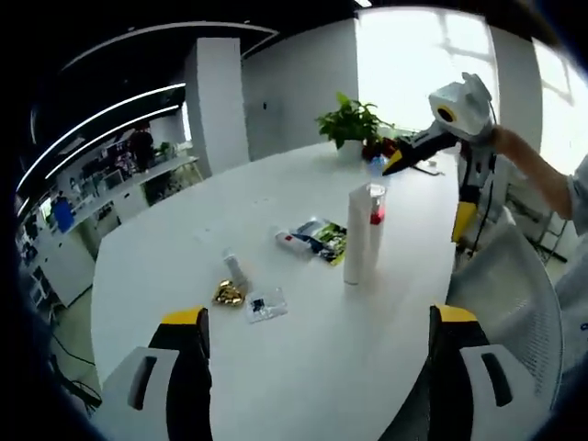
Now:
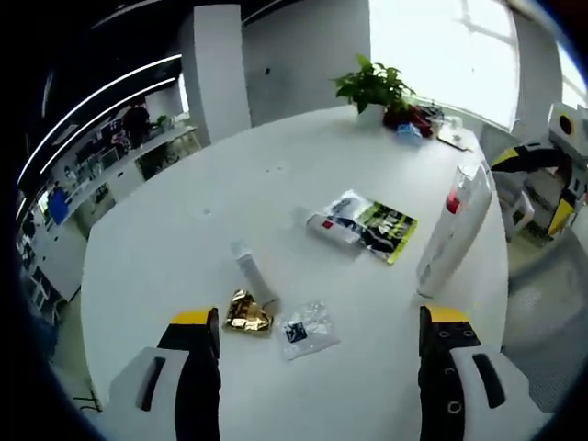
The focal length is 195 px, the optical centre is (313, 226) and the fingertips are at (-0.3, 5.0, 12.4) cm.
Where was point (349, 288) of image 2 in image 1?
[300, 279]
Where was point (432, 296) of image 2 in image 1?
[357, 283]
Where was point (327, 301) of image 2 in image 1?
[282, 287]
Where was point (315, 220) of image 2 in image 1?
[281, 235]
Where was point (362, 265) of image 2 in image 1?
[313, 266]
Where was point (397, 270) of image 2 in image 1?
[337, 269]
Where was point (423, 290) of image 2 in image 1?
[347, 279]
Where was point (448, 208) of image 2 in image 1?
[372, 221]
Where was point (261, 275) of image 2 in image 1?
[240, 268]
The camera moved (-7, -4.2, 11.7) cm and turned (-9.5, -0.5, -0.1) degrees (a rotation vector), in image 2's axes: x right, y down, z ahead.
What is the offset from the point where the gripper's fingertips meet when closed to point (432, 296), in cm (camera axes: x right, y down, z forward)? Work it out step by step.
Match in image 1: (357, 283)
Lens distortion: too large to triangulate
Estimated depth ≈ 18.5 cm
Right of the camera ≈ 13.7 cm
Down from the camera ≈ 8.0 cm
From the fingertips = (right, down, depth) − fingertips = (13.7, 8.0, 18.5) − (-0.3, 5.0, 12.4) = (14.0, 3.0, 6.1) cm
Between the fingers? no
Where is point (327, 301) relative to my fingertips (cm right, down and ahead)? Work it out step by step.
Match in image 1: (282, 287)
Lens distortion: small
With the camera's turn undone = (282, 287) rotated by (9.5, 0.5, 0.1) degrees = (285, 253)
Parallax in y = 253 − 301 = -48 px
Pixels from centre = 253 − 226 = 27 px
Depth = (focal length × move down − pixels from centre × move ahead) ÷ parallax = (195 × (-4.2) − 27 × 11.7) ÷ (-48) = (-819 − 315.9) ÷ (-48) = -1134.9 ÷ (-48) = 23.6 cm
Right of the camera ≈ 1.8 cm
Down from the camera ≈ 9.5 cm
From the fingertips = (right, down, depth) − fingertips = (1.8, 9.5, 23.6) − (-0.3, 5.0, 12.4) = (2.1, 4.5, 11.2) cm
Between the fingers? no
